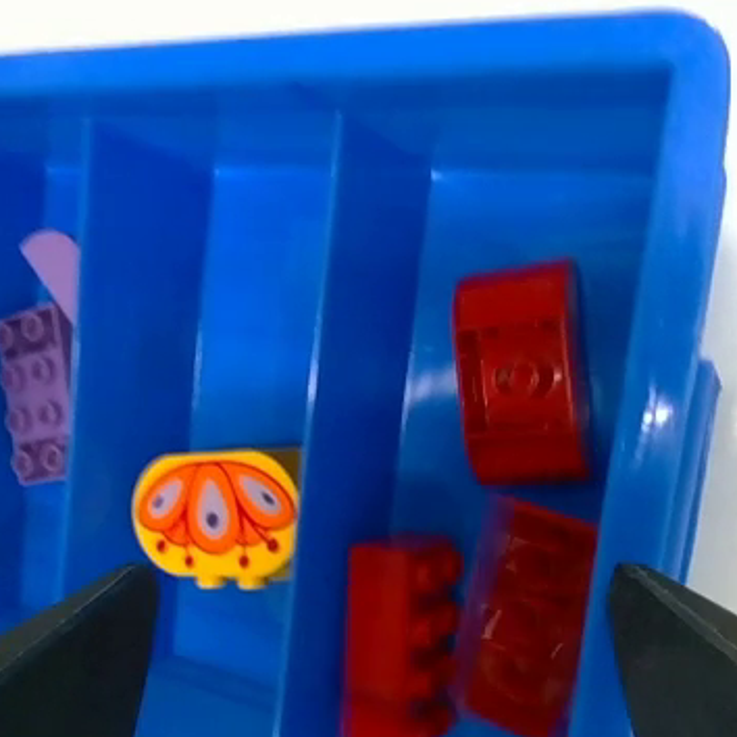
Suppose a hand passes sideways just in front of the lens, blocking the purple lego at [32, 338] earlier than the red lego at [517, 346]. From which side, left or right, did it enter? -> left
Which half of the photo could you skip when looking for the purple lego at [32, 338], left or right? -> right
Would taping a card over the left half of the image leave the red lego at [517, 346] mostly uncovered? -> yes
